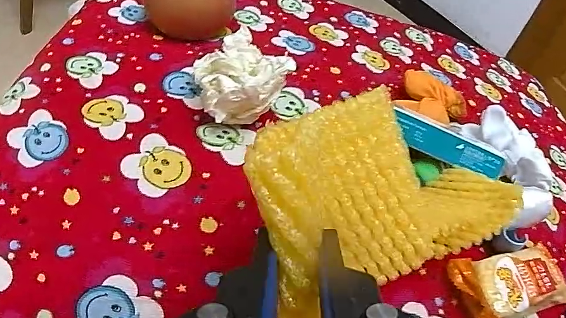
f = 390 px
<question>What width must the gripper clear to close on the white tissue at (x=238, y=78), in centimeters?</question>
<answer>4.8 cm</answer>
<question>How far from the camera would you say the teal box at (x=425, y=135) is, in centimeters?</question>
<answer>23.9 cm</answer>
